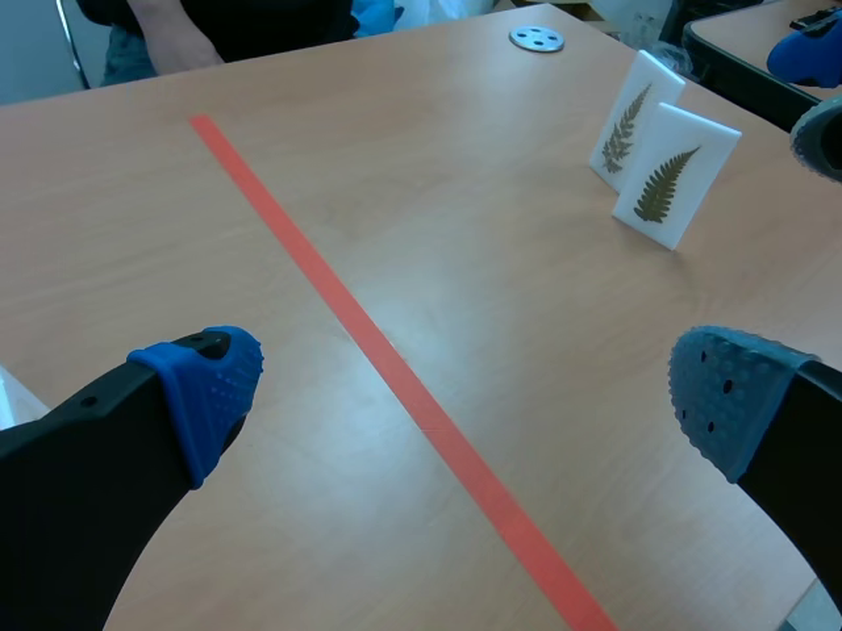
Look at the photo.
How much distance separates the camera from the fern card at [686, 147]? Somewhere near 384 mm.
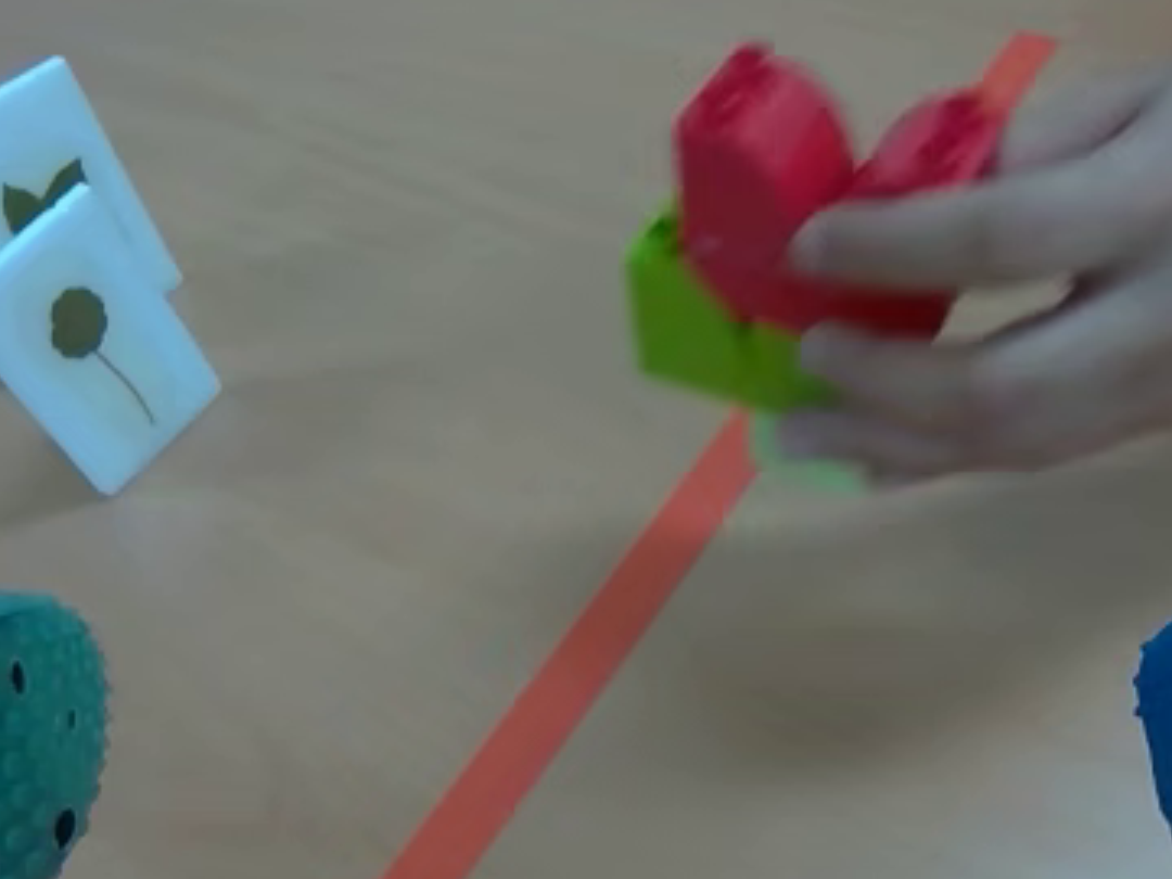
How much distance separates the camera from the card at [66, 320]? Somewhere near 389 mm.
